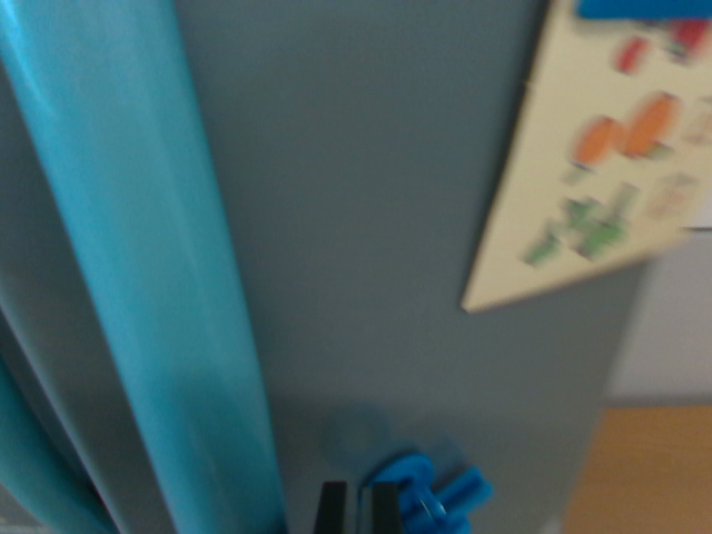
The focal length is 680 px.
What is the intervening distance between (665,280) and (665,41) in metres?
0.32

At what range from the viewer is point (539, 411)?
211mm

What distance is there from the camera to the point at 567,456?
235 millimetres

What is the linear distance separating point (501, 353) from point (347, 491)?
0.06 m

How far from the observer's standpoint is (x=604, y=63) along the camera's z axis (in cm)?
13.0

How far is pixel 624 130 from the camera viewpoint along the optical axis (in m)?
0.14

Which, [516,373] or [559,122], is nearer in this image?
[559,122]

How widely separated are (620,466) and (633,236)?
0.31 meters

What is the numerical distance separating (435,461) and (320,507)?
0.294ft

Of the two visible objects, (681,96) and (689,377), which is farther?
(689,377)

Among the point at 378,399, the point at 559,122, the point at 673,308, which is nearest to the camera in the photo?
the point at 559,122

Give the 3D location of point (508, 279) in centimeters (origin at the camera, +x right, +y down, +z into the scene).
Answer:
(3.6, 0.1, 16.3)

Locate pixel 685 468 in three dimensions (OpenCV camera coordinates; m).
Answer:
(0.203, 0.122, 0.429)

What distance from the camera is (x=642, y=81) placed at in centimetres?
13.4

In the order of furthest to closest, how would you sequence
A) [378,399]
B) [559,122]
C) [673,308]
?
[673,308] → [378,399] → [559,122]

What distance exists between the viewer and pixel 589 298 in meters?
0.18

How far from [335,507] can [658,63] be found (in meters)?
0.11

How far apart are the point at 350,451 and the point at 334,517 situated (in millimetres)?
76

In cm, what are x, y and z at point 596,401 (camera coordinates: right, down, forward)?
(7.5, 4.0, 21.7)

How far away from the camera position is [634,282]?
18.2cm

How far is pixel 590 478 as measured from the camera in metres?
0.43

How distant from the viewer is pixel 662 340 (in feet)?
1.47

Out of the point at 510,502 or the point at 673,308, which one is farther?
the point at 673,308
